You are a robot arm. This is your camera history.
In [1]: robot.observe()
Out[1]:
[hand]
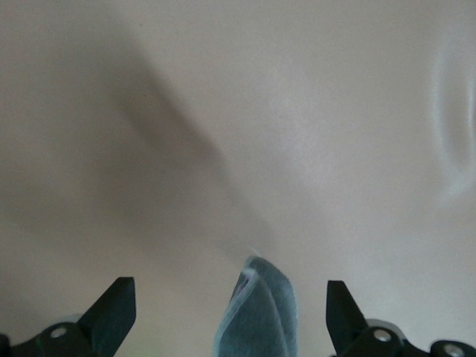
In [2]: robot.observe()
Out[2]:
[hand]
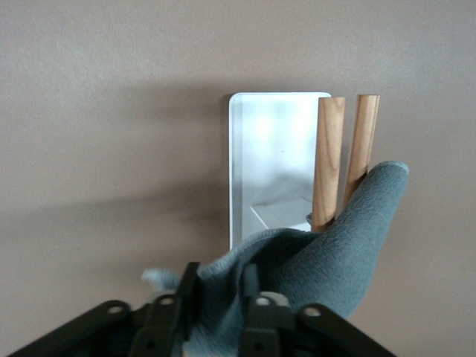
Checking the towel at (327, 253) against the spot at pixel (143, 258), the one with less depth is the towel at (327, 253).
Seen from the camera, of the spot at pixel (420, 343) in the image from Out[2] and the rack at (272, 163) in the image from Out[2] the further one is the spot at pixel (420, 343) in the image from Out[2].
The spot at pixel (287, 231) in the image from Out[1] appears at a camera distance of 54.1 cm.
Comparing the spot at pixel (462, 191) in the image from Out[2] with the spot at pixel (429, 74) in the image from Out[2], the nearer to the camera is the spot at pixel (429, 74) in the image from Out[2].
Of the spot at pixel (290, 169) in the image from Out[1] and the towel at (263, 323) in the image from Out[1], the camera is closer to the towel at (263, 323) in the image from Out[1].
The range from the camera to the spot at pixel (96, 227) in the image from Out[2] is 27.6 cm.
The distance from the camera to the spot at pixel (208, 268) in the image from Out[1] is 56.4 cm.
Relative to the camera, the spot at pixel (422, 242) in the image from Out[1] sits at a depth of 59.3 cm.
